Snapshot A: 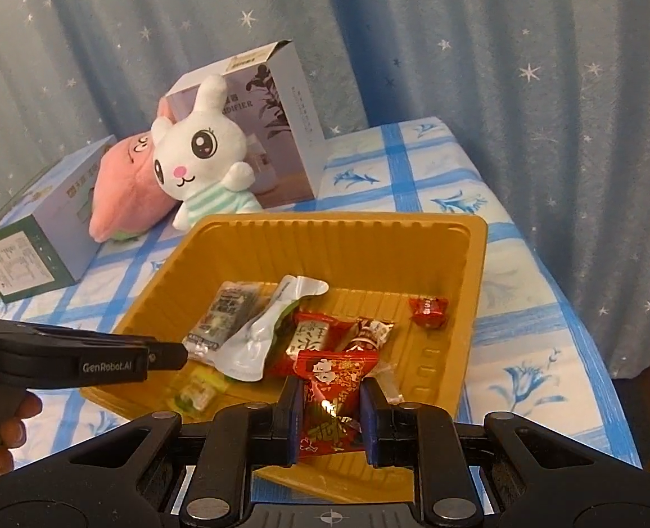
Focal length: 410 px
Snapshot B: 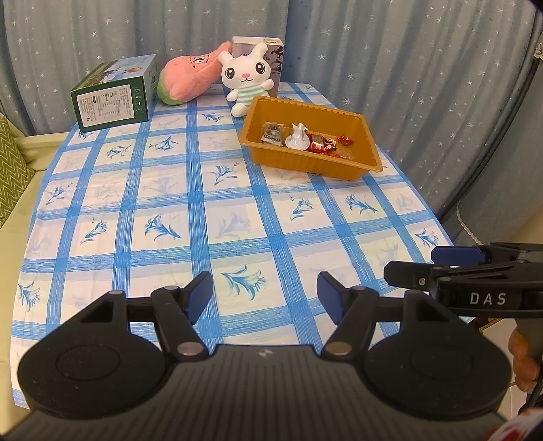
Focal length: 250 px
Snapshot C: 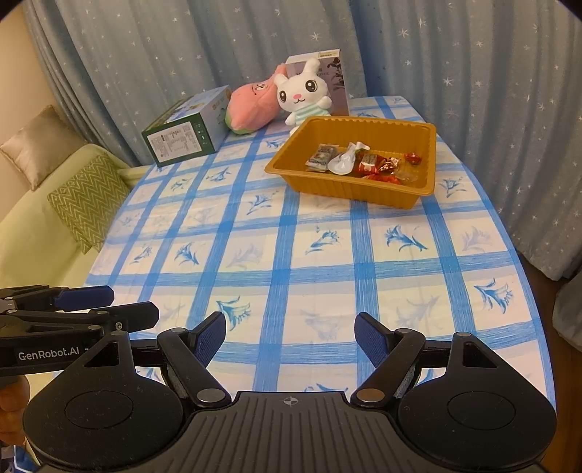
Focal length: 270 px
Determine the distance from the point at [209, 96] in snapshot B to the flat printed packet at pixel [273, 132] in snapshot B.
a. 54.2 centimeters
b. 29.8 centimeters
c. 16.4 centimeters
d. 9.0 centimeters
b.
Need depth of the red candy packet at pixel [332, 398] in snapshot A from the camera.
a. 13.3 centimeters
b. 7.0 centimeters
a.
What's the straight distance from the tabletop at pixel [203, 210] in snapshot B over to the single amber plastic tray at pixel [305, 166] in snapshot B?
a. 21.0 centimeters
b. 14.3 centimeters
a.
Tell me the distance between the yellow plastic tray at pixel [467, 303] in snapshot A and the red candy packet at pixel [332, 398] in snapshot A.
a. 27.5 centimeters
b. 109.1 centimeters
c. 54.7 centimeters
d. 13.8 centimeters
d.
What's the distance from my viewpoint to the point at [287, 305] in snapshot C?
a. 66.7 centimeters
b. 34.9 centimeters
b.
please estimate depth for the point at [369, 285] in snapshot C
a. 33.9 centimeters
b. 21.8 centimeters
a.
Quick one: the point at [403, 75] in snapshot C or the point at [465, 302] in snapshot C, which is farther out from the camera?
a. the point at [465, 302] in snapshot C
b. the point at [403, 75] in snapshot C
b.
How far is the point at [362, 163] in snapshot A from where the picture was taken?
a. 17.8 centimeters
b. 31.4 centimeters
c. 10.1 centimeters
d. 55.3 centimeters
d.
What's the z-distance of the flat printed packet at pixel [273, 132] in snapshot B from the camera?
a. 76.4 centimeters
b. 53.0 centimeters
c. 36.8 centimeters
b.
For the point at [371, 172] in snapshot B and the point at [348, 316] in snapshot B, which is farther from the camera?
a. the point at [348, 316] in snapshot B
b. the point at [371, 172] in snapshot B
b.
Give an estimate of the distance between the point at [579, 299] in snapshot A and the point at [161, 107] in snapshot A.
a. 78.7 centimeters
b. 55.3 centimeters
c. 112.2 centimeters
a.
